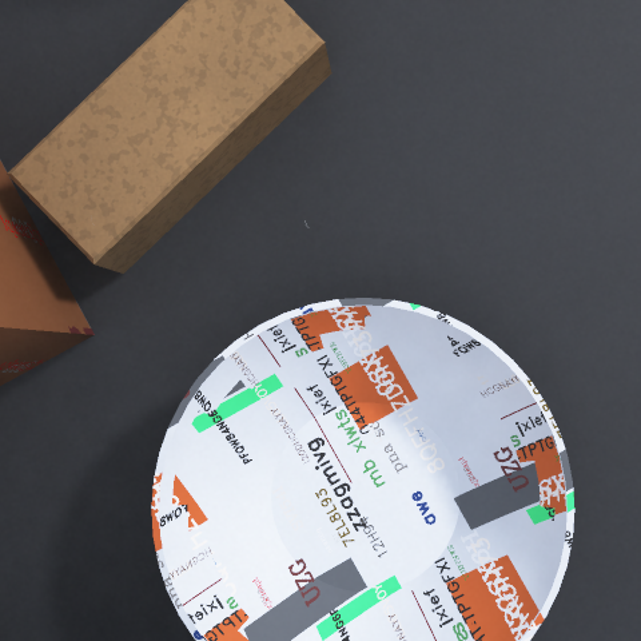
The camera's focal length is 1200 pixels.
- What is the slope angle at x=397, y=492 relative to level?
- 0 degrees
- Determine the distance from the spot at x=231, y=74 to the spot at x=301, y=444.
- 8.0cm
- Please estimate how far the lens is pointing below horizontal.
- 86 degrees
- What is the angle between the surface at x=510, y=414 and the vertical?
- 43 degrees
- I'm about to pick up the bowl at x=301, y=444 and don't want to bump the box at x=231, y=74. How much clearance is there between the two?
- 3.0cm
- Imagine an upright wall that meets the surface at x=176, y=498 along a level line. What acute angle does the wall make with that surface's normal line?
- 50 degrees
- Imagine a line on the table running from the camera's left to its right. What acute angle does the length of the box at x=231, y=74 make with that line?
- 44 degrees
